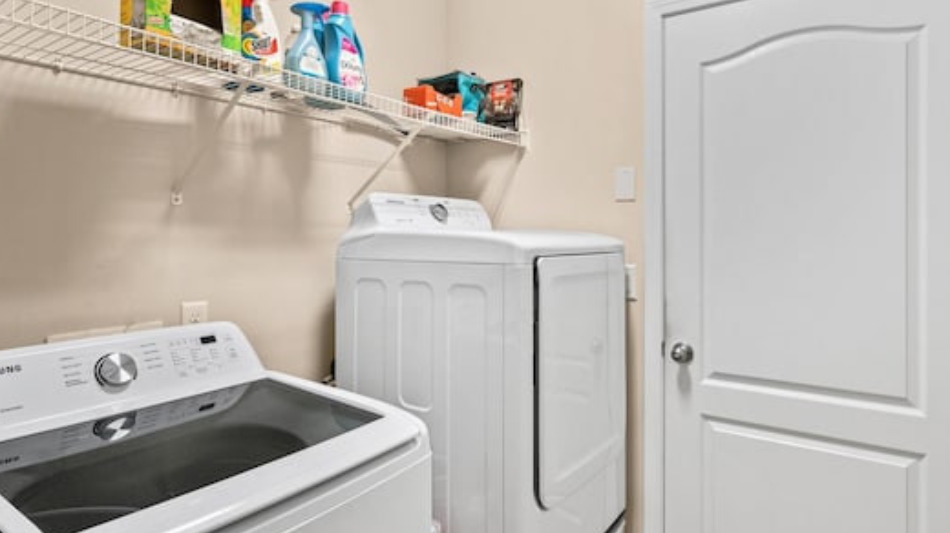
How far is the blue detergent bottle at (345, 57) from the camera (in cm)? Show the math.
Edges: (338, 0), (349, 102)
Physical span ≈ 29.8 cm
Span in pixels = √((349 - 338)² + (102 - 0)²) = 103 px
Focal length ≈ 590 px
Distance = focal length · physical span / span in pixels = 590 · 29.8 / 103 = 170.7 cm
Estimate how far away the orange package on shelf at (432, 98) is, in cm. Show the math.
Edges: (403, 91), (462, 106)
Physical span ≈ 21.7 cm
Span in pixels = √((462 - 403)² + (106 - 91)²) = 61 px
Distance = focal length · physical span / span in pixels = 590 · 21.7 / 61 = 209.9 cm
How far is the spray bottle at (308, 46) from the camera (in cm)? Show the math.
Edges: (307, 1), (306, 77)
Physical span ≈ 21.1 cm
Span in pixels = √((307 - 306)² + (77 - 1)²) = 76 px
Distance = focal length · physical span / span in pixels = 590 · 21.1 / 76 = 163.8 cm
